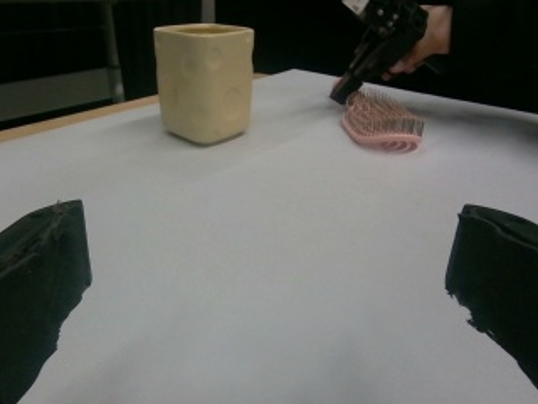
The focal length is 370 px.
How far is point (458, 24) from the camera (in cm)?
42.5
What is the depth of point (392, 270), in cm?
22.8
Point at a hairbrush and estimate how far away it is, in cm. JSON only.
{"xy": [380, 125], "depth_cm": 39.8}
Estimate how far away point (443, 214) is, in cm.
28.5
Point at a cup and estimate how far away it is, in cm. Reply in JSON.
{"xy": [202, 51], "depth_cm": 33.4}
